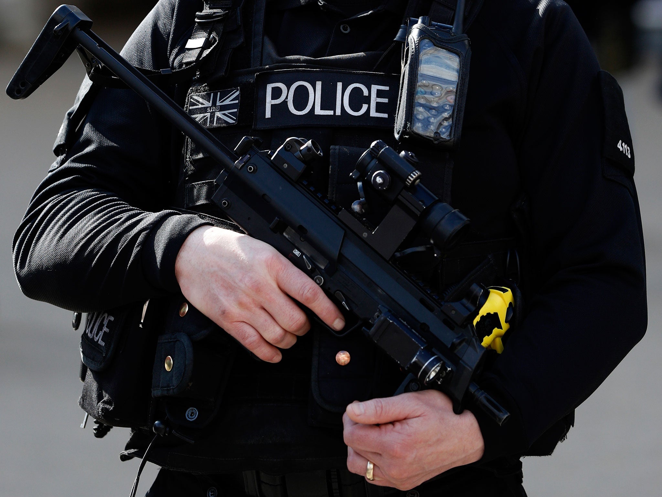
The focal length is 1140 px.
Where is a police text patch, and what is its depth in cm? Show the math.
Pixel: (325, 99)
Endpoints: (256, 99), (396, 99)
Apparent span = 396 - 256 = 140 px
True span ≈ 14.6 cm
Distance from the camera = focal length × true span / apparent span = 1140 × 14.6 / 140 = 118.9 cm
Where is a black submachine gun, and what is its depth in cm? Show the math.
Pixel: (320, 224)
Endpoints: (50, 21), (507, 415)
Apparent span = √((507 - 50)² + (415 - 21)²) = 603 px
True span ≈ 60.4 cm
Distance from the camera = focal length × true span / apparent span = 1140 × 60.4 / 603 = 114.2 cm
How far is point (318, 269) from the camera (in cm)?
114.8
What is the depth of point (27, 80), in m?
1.23
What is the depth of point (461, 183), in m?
1.18
